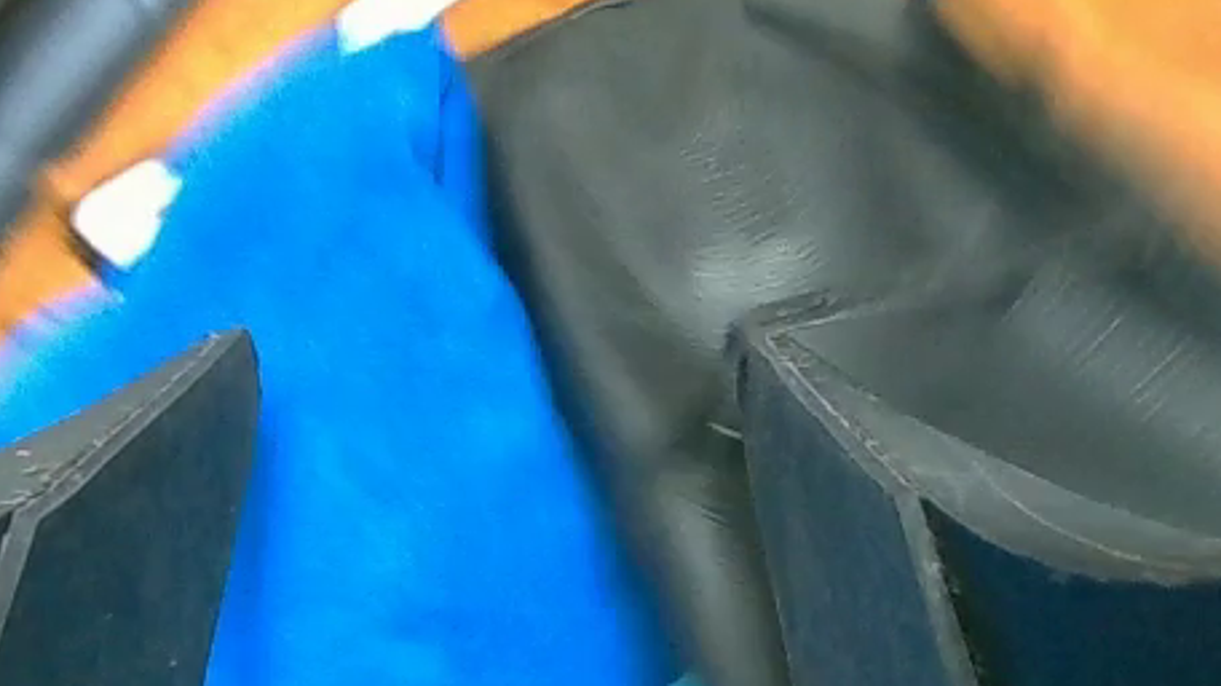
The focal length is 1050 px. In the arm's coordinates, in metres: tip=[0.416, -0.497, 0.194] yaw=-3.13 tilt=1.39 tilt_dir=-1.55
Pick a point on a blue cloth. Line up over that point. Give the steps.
Blue cloth: pixel (344, 384)
Where the gripper would land: (510, 429)
Gap right in the picture ≈ -0.027 m
Gap up in the picture ≈ 0.005 m
Picture right, in the arm's axes = (cos(yaw), sin(yaw)) = (cos(-3.13), sin(-3.13)) = (-1.000, -0.012)
Picture up, in the arm's axes = (-sin(yaw), cos(yaw)) = (0.012, -1.000)
Move = gap right * picture right + gap up * picture up = -0.027 * (-1.000, -0.012) + 0.005 * (0.012, -1.000) = (0.027, -0.005) m
New position = tip + move = (0.416, -0.497) + (0.027, -0.005) = (0.443, -0.502) m
Distance to move = sqrt(0.027^2 + (-0.005)^2) = 0.027 m
Already lined up (within 0.02 m)? 0.027 >= 0.02, so no
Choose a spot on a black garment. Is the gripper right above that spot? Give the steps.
Black garment: pixel (745, 170)
Where the gripper would land: (510, 429)
Gap right in the picture ≈ 0.047 m
Gap up in the picture ≈ 0.055 m
Picture right, in the arm's axes = (cos(yaw), sin(yaw)) = (cos(-3.13), sin(-3.13)) = (-1.000, -0.012)
Picture up, in the arm's axes = (-sin(yaw), cos(yaw)) = (0.012, -1.000)
Move = gap right * picture right + gap up * picture up = 0.047 * (-1.000, -0.012) + 0.055 * (0.012, -1.000) = (-0.046, -0.056) m
New position = tip + move = (0.416, -0.497) + (-0.046, -0.056) = (0.370, -0.553) m
Distance to move = sqrt((-0.046)^2 + (-0.056)^2) = 0.072 m
Lined up (within 0.02 m)? 0.072 >= 0.02, so no
